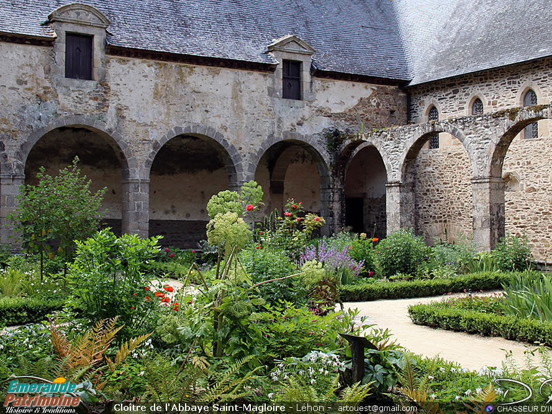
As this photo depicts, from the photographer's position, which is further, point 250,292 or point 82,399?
point 250,292

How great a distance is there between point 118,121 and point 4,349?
9.18 meters

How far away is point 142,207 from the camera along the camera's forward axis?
13501 millimetres

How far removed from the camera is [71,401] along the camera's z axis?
3.18 metres

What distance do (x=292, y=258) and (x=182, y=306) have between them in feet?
16.0

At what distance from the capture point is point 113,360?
14.5ft

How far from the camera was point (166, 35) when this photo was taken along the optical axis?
1388 cm

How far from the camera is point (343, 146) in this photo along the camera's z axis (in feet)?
50.9

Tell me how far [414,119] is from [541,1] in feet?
14.1

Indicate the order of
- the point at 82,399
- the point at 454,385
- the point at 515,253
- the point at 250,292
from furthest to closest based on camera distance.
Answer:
the point at 515,253 → the point at 250,292 → the point at 454,385 → the point at 82,399

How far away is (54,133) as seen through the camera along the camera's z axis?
595 inches

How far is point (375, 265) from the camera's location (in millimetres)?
10802

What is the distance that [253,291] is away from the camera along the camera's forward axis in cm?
594

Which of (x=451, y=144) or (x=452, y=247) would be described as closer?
(x=452, y=247)

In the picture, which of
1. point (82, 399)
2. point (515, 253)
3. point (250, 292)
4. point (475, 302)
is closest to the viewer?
point (82, 399)

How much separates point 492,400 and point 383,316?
14.8 feet

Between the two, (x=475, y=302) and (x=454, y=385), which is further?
(x=475, y=302)

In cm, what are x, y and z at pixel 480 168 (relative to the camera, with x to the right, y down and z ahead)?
(435, -82, 1218)

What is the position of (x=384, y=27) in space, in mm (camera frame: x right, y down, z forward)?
(3420, -5670, 18006)

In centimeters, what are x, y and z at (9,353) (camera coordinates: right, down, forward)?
(-216, 119, 458)

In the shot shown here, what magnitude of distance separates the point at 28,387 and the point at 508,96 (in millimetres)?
13439

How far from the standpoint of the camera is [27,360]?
3876 mm

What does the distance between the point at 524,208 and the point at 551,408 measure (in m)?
11.7
